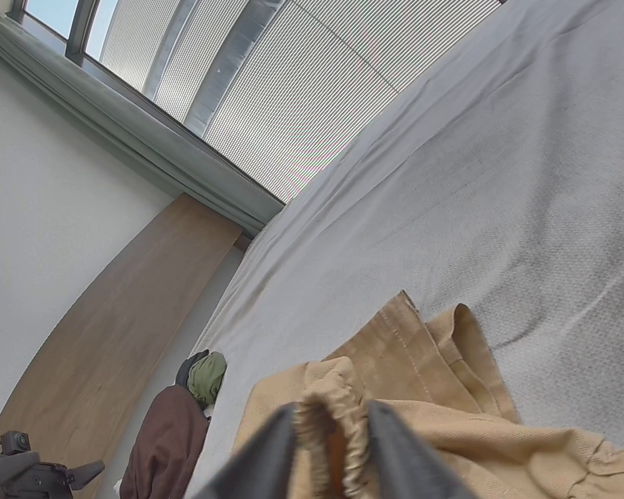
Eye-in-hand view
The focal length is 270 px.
> Tell me: pixel [257, 368] or pixel [388, 72], which is nearer the camera?
pixel [257, 368]
> Pixel [421, 48] and pixel [377, 56]: distance? Use cm.
17.5 cm
> Who is nearer to the camera, pixel [489, 395] or pixel [421, 48]?
pixel [489, 395]
> How far would I have to move to get from pixel [177, 308] to pixel [388, 72] in a straight line? Use cm.
126.6 cm
